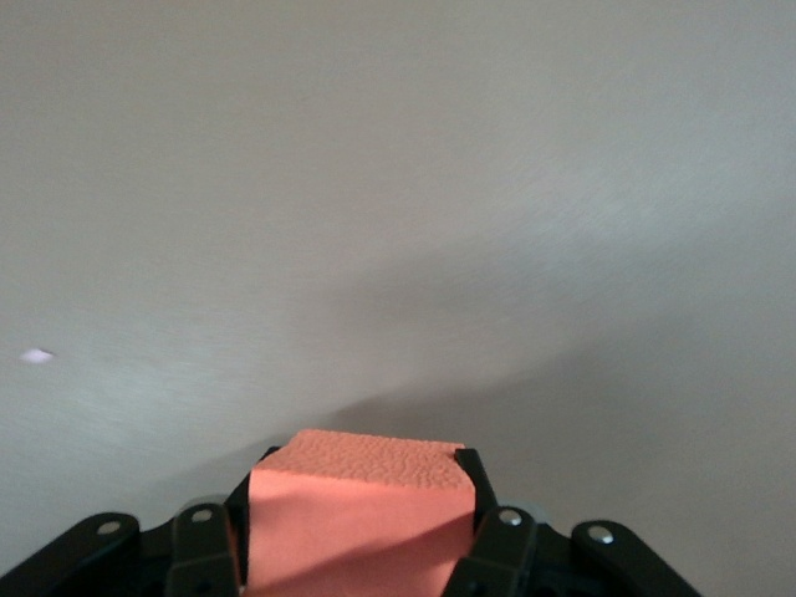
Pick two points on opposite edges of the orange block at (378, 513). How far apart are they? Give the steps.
True size ≈ 5.6 cm
Endpoints: (250, 513), (472, 513)
Size in pixels = 472 - 250 = 222 px
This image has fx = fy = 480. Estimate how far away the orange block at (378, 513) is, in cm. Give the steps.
Distance from the camera = focal length * true size / size in pixels = 480 * 5.6 / 222 = 12.1 cm
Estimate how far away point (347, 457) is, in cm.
13.7
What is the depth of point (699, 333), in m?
0.226
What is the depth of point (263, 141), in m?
0.211
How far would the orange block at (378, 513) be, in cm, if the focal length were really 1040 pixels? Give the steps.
Distance from the camera = focal length * true size / size in pixels = 1040 * 5.6 / 222 = 26.2 cm
